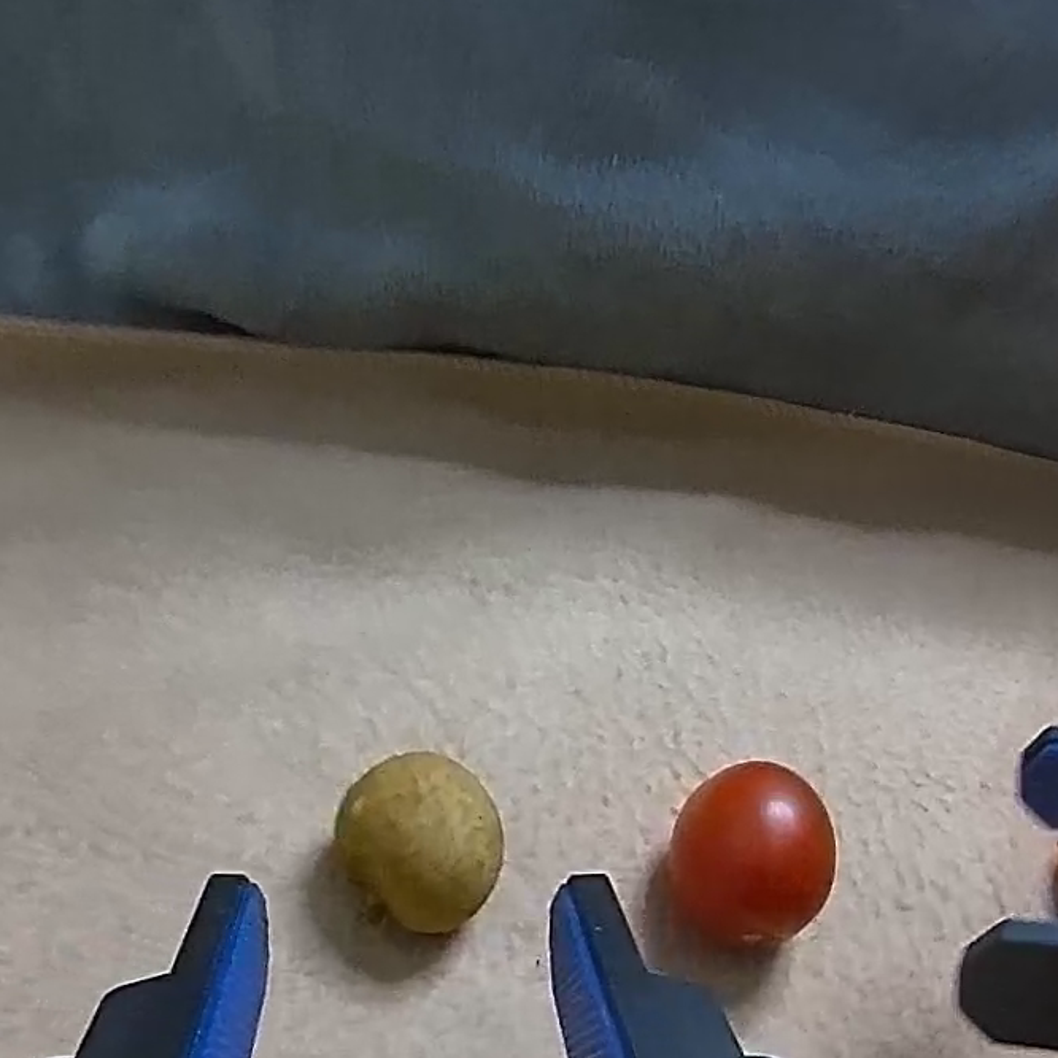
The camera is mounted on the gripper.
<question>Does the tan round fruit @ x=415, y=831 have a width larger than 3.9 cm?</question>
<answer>no</answer>
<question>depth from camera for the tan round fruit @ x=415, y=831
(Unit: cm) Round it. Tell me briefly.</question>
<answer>Looks like 15 cm.</answer>
